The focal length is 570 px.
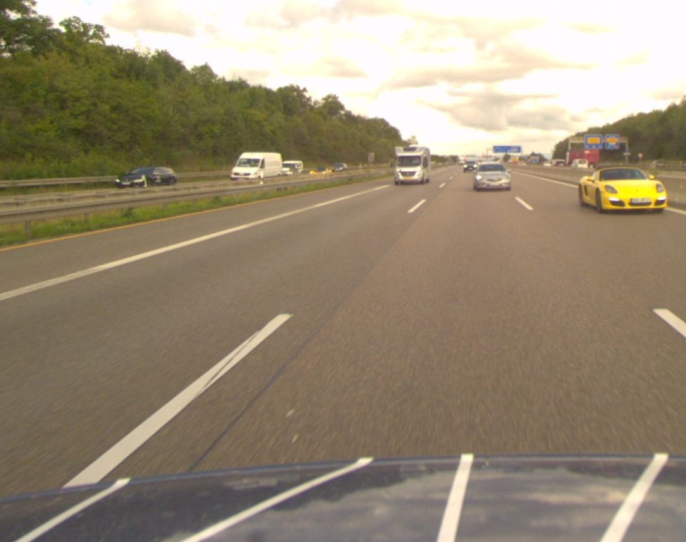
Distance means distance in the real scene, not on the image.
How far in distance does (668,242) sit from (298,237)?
8021 millimetres

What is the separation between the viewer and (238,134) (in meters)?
67.8

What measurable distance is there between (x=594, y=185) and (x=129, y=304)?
1397cm

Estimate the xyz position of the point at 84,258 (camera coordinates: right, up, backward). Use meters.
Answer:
(-4.73, 0.38, -12.48)

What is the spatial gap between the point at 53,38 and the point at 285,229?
41.7m

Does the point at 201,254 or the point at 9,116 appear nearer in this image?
the point at 201,254

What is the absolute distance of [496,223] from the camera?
14155mm

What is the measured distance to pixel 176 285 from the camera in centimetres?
901

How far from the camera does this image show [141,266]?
36.3 ft

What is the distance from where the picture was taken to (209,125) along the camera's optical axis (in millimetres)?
60961

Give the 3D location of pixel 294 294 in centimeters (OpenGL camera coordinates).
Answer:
(-52, -27, -789)

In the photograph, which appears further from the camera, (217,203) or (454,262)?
(217,203)

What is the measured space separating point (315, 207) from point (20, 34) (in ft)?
115

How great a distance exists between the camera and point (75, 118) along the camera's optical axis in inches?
1740

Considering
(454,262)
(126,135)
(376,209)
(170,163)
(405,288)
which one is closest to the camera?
(405,288)

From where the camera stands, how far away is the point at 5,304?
8.61 metres

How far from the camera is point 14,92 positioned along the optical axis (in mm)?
40222

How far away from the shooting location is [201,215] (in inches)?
826

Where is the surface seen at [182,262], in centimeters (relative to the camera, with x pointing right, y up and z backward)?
(-267, 24, -1115)

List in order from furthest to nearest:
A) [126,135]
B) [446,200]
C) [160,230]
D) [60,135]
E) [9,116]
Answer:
[126,135], [60,135], [9,116], [446,200], [160,230]

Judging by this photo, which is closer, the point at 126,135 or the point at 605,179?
the point at 605,179

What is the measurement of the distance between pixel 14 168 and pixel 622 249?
3276 cm

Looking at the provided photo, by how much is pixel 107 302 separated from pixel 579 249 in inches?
284
